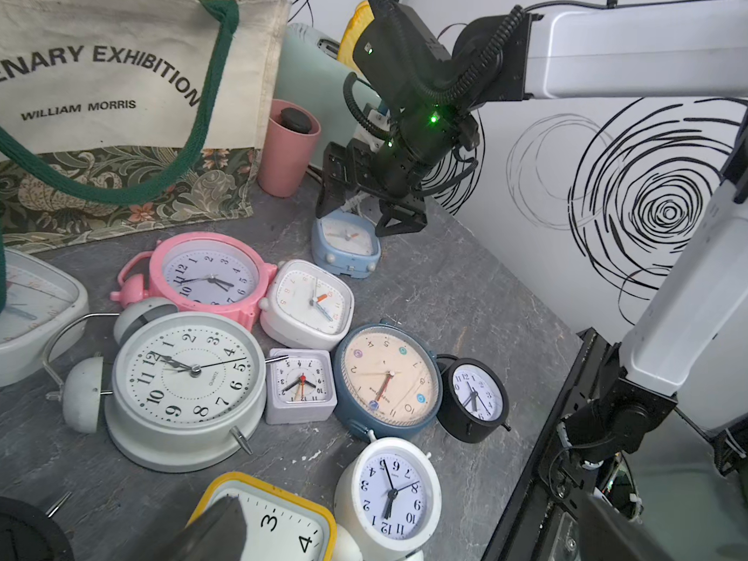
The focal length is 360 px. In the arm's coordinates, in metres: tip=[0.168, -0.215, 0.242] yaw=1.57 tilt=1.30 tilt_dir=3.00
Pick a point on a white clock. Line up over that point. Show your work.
White clock: pixel (9, 336)
Going straight down, the gripper lands: below the picture
Gap right in the picture ~ -0.210 m
Gap up in the picture ~ 0.134 m
Picture right, in the arm's axes = (cos(yaw), sin(yaw)) = (cos(1.57), sin(1.57)) = (0.001, 1.000)
Picture up, in the arm's axes = (-sin(yaw), cos(yaw)) = (-1.000, 0.001)
Move = gap right * picture right + gap up * picture up = -0.210 * (0.001, 1.000) + 0.134 * (-1.000, 0.001) = (-0.134, -0.210) m
New position = tip + move = (0.168, -0.215) + (-0.134, -0.210) = (0.034, -0.425) m
Length of the move = sqrt((-0.134)**2 + (-0.210)**2) = 0.249 m
Lined up already (within 0.02 m)? 0.249 >= 0.02, so no
